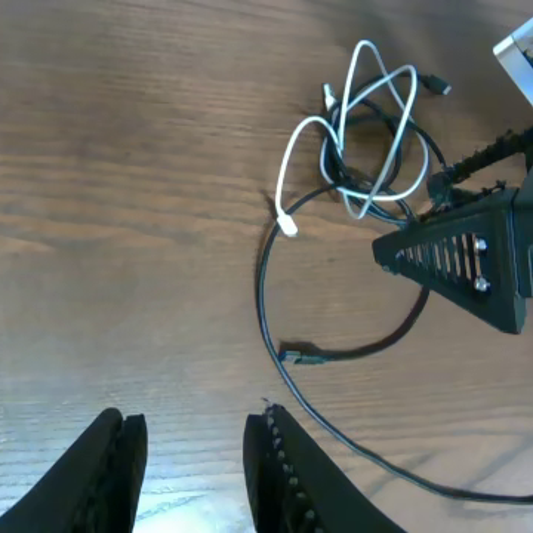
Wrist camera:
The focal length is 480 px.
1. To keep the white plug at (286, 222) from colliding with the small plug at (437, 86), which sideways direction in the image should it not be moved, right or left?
right
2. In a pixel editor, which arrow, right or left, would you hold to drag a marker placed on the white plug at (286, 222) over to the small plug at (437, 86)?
right
